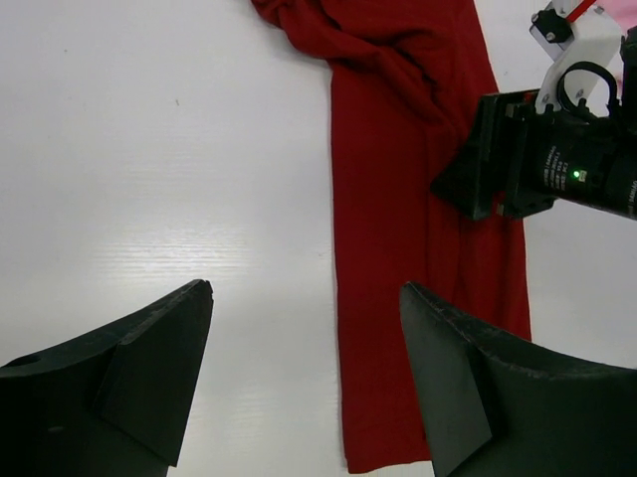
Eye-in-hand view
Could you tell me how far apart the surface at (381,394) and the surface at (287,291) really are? 13.7 centimetres
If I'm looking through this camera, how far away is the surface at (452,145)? 40.2 centimetres
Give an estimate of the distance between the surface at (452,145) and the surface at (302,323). 23.7 centimetres
